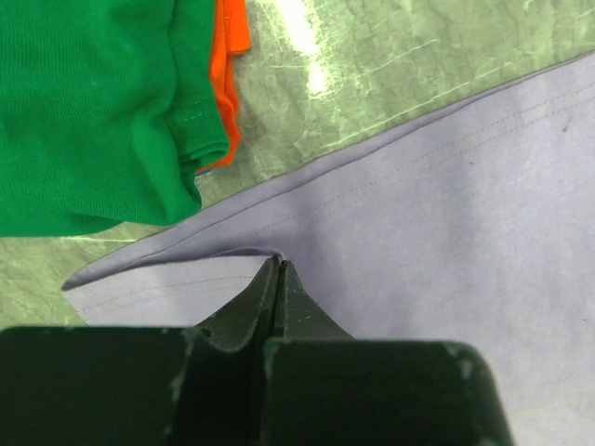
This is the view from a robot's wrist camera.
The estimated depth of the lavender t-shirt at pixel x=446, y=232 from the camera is 187mm.
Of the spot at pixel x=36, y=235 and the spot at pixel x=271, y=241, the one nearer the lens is the spot at pixel x=36, y=235.
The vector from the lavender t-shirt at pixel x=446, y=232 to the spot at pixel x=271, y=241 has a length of 90mm.
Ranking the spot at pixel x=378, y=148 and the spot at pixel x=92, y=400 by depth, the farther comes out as the spot at pixel x=378, y=148.
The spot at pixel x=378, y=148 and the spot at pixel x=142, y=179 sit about 104mm from each other.
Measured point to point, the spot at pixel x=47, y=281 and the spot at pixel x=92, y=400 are 192mm apart.
